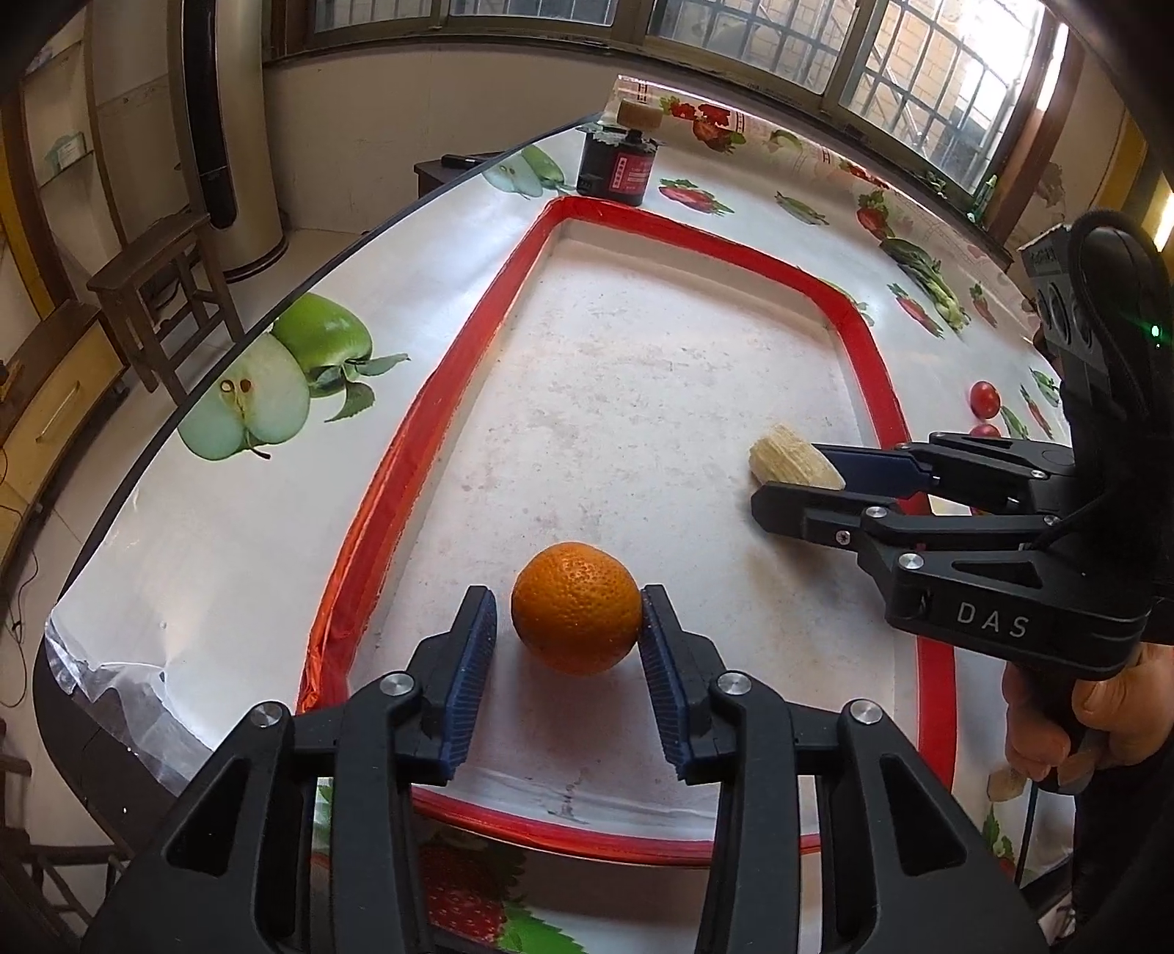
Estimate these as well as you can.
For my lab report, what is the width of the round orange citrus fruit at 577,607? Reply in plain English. The width across the round orange citrus fruit at 577,607 works out to 35 mm.
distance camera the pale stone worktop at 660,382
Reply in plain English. The camera is separated from the pale stone worktop at 660,382 by 198 mm.
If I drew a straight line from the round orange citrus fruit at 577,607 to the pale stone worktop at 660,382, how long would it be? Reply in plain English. Measured in 3D, the distance from the round orange citrus fruit at 577,607 to the pale stone worktop at 660,382 is 125 mm.
